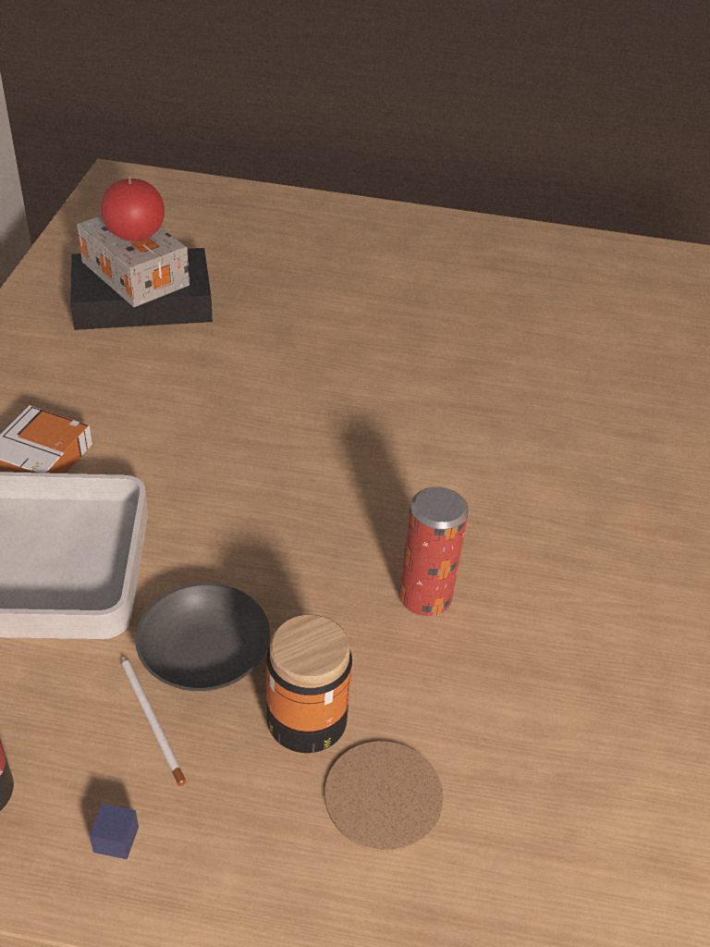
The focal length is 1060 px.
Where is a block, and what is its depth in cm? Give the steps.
Pixel: (114, 831)
Endpoints: (108, 854), (119, 807)
Size in pixels = sqrt((119 - 108)^2 + (854 - 807)^2) = 48 px
True size ≈ 3.8 cm
Distance = focal length * true size / size in pixels = 1060 * 3.8 / 48 = 83.9 cm
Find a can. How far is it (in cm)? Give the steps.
Pixel: (433, 550)
Endpoints: (405, 547), (459, 555)
Size in pixels = sqrt((459 - 405)^2 + (555 - 547)^2) = 55 px
True size ≈ 5.0 cm
Distance = focal length * true size / size in pixels = 1060 * 5.0 / 55 = 96.4 cm
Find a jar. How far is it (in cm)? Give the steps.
Pixel: (308, 683)
Endpoints: (266, 683), (349, 683)
Size in pixels = 349 - 266 = 83 px
True size ≈ 6.9 cm
Distance = focal length * true size / size in pixels = 1060 * 6.9 / 83 = 88.1 cm
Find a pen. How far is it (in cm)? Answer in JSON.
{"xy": [153, 722], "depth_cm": 93.1}
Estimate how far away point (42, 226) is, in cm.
302.6
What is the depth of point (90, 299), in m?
1.320
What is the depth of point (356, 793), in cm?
89.7
